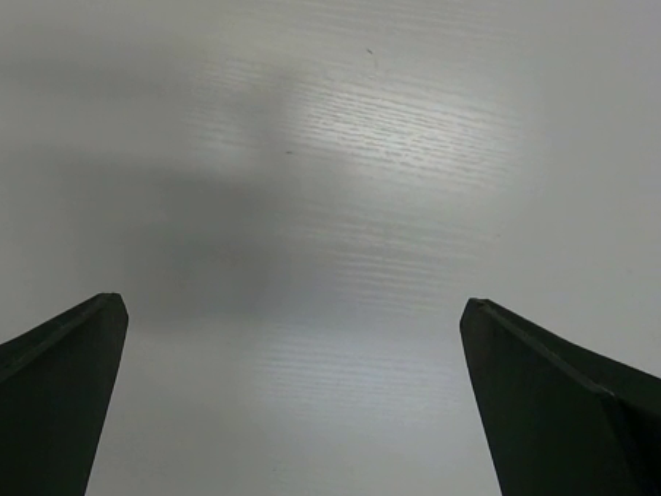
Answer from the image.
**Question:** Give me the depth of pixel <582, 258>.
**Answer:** 313 mm

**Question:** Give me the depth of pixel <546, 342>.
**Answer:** 111 mm

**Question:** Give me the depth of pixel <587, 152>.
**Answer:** 300 mm

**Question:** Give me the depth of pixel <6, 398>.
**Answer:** 87 mm

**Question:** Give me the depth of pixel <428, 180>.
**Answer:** 296 mm

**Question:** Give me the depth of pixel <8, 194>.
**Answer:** 276 mm

